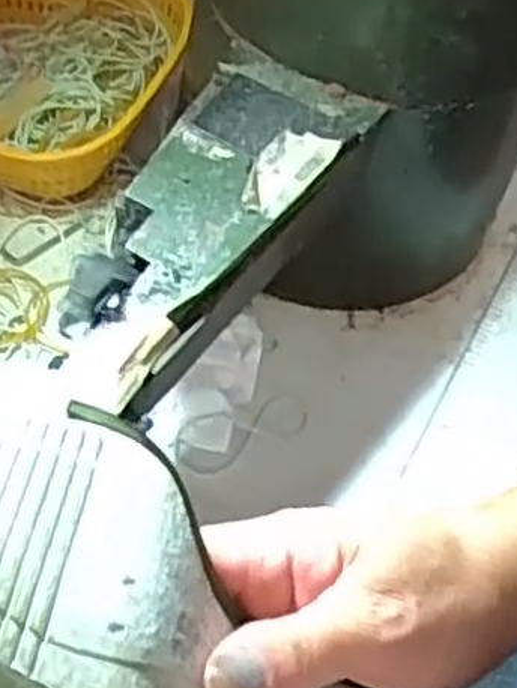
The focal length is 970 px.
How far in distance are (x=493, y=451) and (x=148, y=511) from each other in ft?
1.257

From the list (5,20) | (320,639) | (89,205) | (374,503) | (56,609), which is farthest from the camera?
(5,20)

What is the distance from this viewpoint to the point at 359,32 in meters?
0.493

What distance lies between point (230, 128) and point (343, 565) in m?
0.254

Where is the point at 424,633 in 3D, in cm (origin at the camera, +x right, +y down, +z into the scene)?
(4.7, 8.2, 28.2)

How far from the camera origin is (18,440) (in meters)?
0.266

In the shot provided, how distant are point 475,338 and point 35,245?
0.986 ft

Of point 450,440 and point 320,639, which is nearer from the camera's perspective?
point 320,639

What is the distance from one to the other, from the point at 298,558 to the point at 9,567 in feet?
0.285

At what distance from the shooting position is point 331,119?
1.579 ft

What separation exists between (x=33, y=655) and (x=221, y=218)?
0.251m

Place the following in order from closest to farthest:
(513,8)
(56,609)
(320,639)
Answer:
(56,609), (320,639), (513,8)

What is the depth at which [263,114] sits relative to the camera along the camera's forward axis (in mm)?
477

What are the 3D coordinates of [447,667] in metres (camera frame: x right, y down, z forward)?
(0.055, 0.095, 0.293)

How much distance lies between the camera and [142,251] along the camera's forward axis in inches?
16.95

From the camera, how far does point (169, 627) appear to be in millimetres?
250

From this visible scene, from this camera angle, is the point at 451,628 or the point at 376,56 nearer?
the point at 451,628

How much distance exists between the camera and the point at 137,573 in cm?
25.1

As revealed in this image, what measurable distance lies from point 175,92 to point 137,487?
0.456 meters

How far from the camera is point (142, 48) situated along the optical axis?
0.681 metres

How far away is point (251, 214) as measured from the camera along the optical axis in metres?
0.445

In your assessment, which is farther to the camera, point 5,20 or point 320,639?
point 5,20

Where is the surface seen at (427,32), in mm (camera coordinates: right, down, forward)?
(78, -145, 447)
